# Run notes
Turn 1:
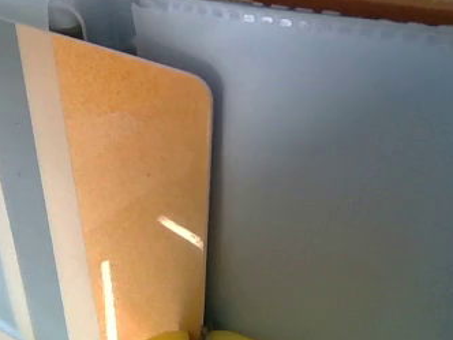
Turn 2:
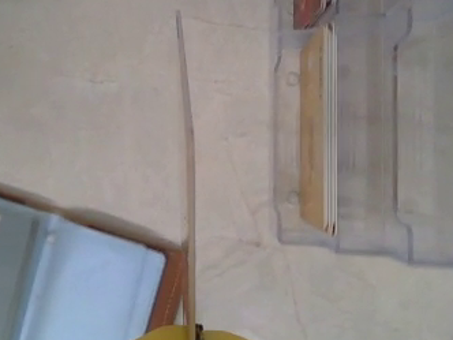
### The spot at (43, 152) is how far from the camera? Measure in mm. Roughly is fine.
301 millimeters

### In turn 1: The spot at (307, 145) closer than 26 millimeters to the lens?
no

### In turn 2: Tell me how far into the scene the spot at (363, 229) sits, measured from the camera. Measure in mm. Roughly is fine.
277 millimeters

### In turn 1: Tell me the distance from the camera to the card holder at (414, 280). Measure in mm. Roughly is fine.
63 millimeters

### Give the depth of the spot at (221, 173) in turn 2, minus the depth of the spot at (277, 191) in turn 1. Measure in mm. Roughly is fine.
219 millimeters

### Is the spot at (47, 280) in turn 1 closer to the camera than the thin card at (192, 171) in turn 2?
yes

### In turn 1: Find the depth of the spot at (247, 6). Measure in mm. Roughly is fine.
61 millimeters

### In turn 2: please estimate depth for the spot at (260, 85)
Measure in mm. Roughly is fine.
284 millimeters

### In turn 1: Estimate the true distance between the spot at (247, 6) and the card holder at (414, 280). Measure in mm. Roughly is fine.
37 millimeters

